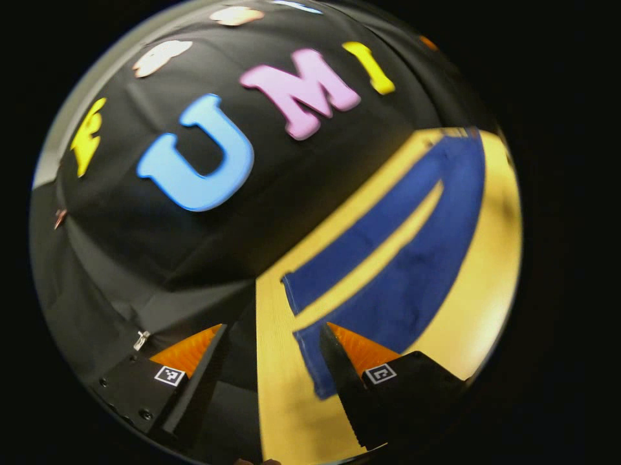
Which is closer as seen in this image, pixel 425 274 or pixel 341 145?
pixel 425 274

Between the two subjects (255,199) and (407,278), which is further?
(255,199)

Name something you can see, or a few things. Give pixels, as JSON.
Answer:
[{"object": "yellow wooden table", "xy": [281, 401]}]

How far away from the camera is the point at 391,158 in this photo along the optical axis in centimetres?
61.9

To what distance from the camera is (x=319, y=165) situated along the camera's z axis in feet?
1.711

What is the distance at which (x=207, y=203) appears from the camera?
1.441ft

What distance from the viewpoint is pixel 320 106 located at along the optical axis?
433 millimetres

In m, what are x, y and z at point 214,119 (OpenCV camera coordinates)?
(-0.194, -0.281, 0.349)

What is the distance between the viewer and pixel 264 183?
480 mm

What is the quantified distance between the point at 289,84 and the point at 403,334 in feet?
2.001

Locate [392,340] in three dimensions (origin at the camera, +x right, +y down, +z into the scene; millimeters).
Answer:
(136, 186, 265)

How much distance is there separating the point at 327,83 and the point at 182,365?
0.624 metres

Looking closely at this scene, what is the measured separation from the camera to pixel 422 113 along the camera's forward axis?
51.9 cm

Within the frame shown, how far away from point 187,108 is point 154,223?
1.053 ft

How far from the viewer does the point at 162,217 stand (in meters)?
0.400

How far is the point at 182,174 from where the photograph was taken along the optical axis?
1.235ft

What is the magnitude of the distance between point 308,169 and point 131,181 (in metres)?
0.441
